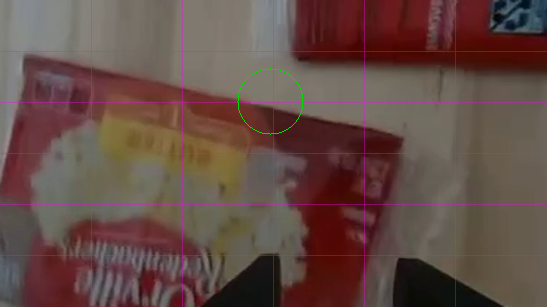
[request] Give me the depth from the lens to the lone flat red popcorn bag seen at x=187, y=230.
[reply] ~18.0 centimetres
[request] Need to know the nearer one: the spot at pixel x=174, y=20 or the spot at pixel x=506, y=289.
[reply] the spot at pixel x=506, y=289
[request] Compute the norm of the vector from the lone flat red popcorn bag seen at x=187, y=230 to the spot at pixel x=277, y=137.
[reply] ~4.9 centimetres
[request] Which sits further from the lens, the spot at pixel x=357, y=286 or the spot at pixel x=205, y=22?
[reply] the spot at pixel x=205, y=22
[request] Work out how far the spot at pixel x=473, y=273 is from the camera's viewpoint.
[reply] ~15.7 centimetres
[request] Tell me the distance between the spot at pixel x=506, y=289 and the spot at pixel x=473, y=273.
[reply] ~1.2 centimetres
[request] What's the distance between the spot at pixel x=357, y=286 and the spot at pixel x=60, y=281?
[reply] ~12.4 centimetres
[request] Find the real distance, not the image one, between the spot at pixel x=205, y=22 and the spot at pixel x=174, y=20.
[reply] ~1.5 centimetres
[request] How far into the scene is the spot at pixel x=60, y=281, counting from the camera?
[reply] ~19.8 centimetres
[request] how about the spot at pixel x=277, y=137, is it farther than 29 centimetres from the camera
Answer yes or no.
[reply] no
